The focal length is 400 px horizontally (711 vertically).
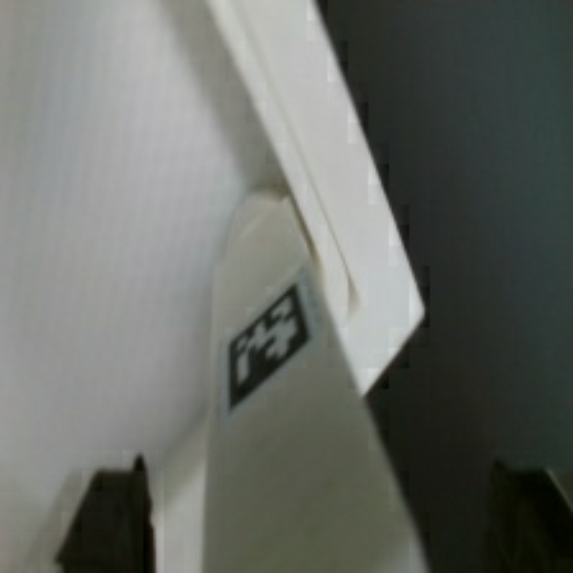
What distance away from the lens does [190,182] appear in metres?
0.165

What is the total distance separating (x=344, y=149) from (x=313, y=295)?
0.056 metres

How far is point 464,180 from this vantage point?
7.42 inches

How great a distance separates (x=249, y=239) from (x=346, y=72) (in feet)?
0.200

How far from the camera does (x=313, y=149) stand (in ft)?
0.476

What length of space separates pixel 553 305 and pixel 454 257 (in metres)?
0.061

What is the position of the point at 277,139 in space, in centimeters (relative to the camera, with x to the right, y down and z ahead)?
(-0.5, -2.8, 14.2)

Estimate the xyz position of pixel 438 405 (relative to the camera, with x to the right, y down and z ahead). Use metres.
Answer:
(0.076, 0.036, 0.209)

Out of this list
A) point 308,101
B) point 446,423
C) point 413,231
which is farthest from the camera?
point 446,423

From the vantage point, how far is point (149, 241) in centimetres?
16.7

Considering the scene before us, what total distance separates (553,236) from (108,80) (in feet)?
0.683

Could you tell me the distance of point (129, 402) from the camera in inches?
7.01

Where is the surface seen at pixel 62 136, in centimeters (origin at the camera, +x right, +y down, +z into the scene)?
(-8.7, -3.1, 15.4)

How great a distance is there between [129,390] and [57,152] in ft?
0.202

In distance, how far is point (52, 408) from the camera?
173 millimetres

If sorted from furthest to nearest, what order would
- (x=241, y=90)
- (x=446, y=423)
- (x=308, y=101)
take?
(x=446, y=423) > (x=241, y=90) > (x=308, y=101)

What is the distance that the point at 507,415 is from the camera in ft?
0.714

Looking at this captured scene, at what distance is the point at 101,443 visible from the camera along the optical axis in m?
0.179

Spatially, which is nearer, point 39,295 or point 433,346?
point 39,295

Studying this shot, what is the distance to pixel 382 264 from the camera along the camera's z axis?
6.24 inches

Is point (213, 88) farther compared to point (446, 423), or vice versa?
point (446, 423)
